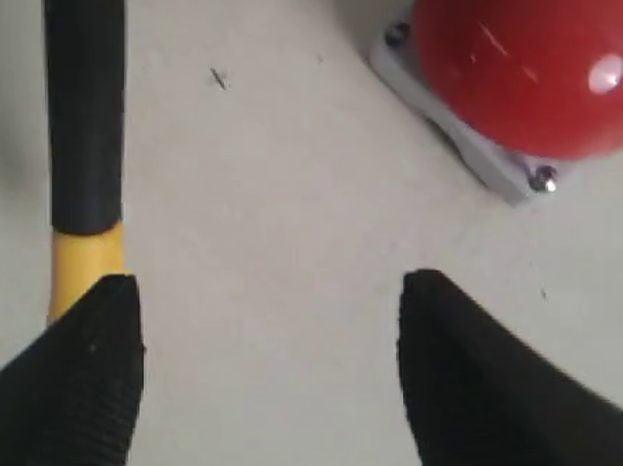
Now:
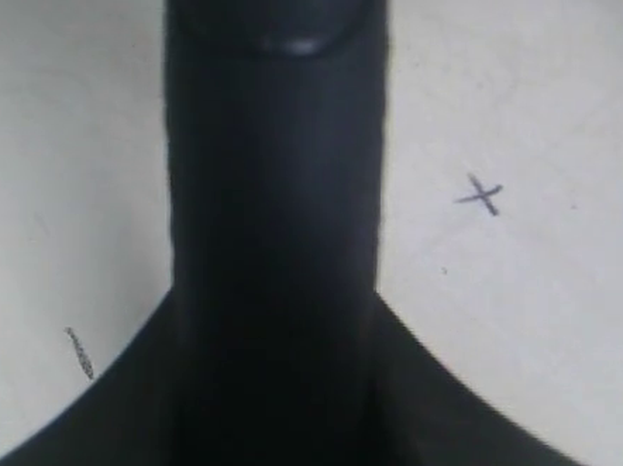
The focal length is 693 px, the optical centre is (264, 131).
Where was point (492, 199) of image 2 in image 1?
[222, 80]
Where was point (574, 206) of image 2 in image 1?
[262, 81]
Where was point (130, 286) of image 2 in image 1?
[13, 145]
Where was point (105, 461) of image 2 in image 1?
on the gripper
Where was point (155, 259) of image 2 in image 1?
[30, 127]
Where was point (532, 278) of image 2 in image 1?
[243, 119]
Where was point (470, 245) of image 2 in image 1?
[211, 105]
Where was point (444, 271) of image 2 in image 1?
[199, 120]
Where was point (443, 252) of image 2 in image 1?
[198, 110]
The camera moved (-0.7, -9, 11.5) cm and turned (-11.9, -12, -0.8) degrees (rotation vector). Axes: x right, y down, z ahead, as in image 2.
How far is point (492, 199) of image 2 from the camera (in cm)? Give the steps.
Same point in image 1: (222, 80)
Lens distortion: small
Without the rotation = (222, 80) rotated by (11.9, 12, 0.8) degrees = (371, -70)
Shift in y = -70 - 199 = -269 px
Pixels from centre = -70 - 131 = -201 px
Depth = (focal length * move down - pixels from centre * move ahead) / shift = (693 * (-9) - (-201) * 11.5) / (-269) = (-6237 - (-2311.5)) / (-269) = -3925.5 / (-269) = 14.6 cm
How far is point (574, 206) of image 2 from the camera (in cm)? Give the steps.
Same point in image 1: (262, 81)
Lens distortion: small
Without the rotation = (262, 81) rotated by (11.9, 12, 0.8) degrees = (414, -70)
Shift in y = -70 - 206 = -276 px
Pixels from centre = -70 - 131 = -201 px
Depth = (focal length * move down - pixels from centre * move ahead) / shift = (693 * (-9) - (-201) * 11.5) / (-276) = (-6237 - (-2311.5)) / (-276) = -3925.5 / (-276) = 14.2 cm
